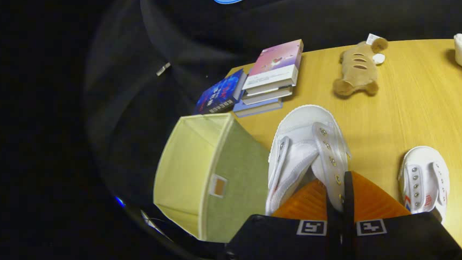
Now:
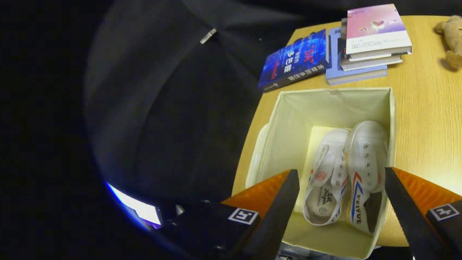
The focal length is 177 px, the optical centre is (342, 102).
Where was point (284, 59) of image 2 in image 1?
[210, 95]
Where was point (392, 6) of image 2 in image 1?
[299, 41]
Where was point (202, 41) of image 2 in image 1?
[158, 74]
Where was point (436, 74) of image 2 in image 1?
[327, 103]
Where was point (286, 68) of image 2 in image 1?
[208, 103]
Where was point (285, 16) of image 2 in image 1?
[224, 54]
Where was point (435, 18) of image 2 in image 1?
[347, 48]
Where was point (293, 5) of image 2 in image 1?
[228, 45]
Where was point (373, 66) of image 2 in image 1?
[268, 100]
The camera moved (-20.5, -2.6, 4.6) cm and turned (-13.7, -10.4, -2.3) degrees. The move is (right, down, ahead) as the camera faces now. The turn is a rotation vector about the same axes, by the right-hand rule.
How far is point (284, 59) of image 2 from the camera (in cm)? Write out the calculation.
Same point in image 1: (210, 95)
Lens distortion: too large to triangulate
Depth by eye ≈ 53.8 cm
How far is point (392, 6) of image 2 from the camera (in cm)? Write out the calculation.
Same point in image 1: (299, 41)
Lens distortion: too large to triangulate
Depth by eye ≈ 47.9 cm
